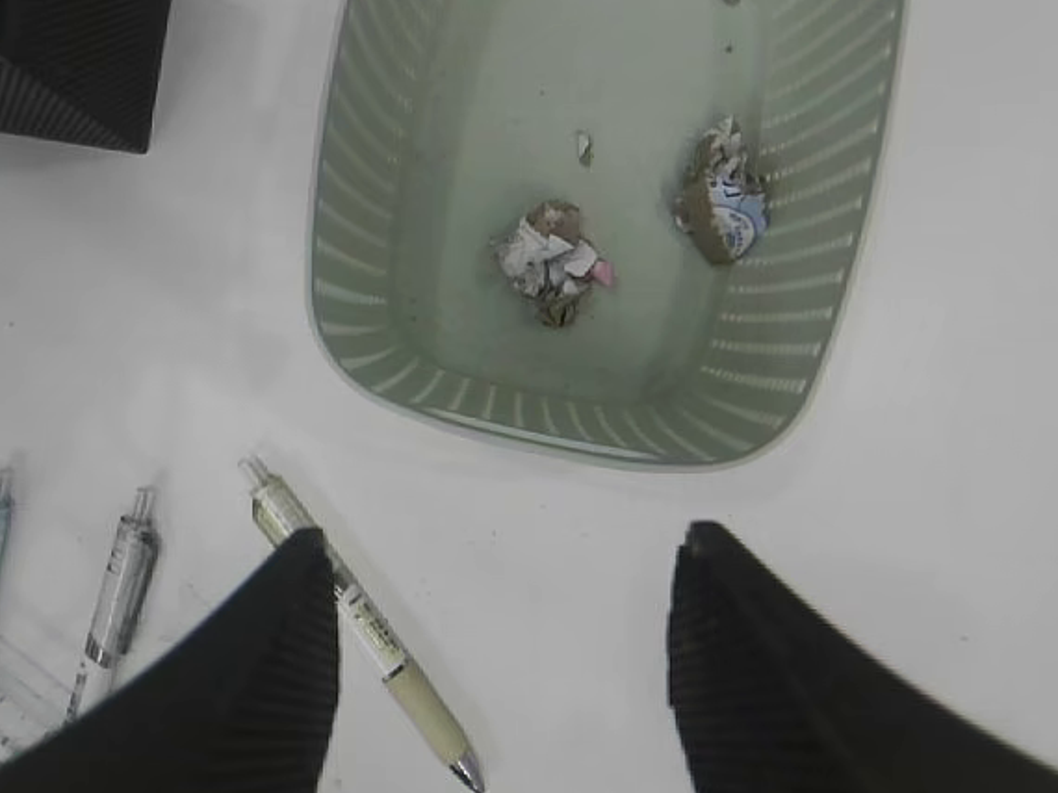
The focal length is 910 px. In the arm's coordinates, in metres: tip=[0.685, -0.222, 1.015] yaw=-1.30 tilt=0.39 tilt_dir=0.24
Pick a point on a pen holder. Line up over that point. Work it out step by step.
Pen holder: pixel (41, 43)
Spot straight below the gripper: (483, 437)
Error right in the picture ≈ -0.122 m
Error up in the picture ≈ 0.109 m
Picture right, in the arm's axes = (cos(yaw), sin(yaw)) = (cos(-1.30), sin(-1.30)) = (0.267, -0.964)
Picture up, in the arm's axes = (-sin(yaw), cos(yaw)) = (0.964, 0.267)
Move = error right × picture right + error up × picture up = -0.122 × (0.267, -0.964) + 0.109 × (0.964, 0.267) = (0.073, 0.147) m
Target = tip + move = (0.685, -0.222) + (0.073, 0.147) = (0.758, -0.075) m
Length of the move = √(0.073² + 0.147²) = 0.164 m
Lined up before the move (within 0.02 m)? 0.164 ≥ 0.02, so no
